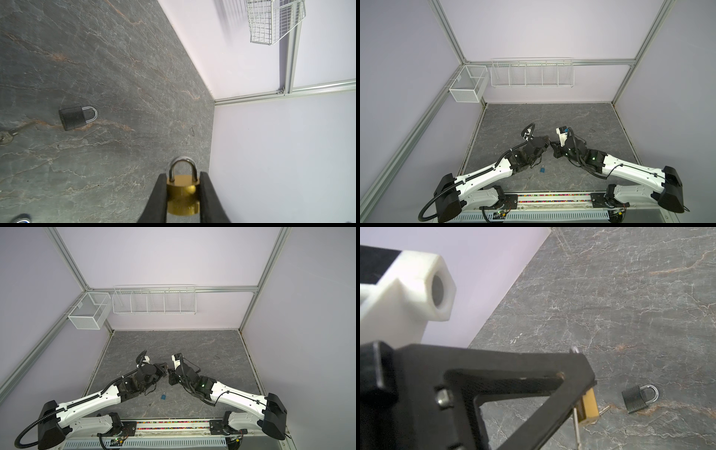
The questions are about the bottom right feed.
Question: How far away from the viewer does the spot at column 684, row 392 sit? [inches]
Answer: 10.0 inches

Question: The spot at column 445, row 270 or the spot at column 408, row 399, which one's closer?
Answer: The spot at column 408, row 399

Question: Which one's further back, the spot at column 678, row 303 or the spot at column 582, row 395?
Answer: The spot at column 678, row 303

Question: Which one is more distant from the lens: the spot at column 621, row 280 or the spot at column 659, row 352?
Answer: The spot at column 621, row 280

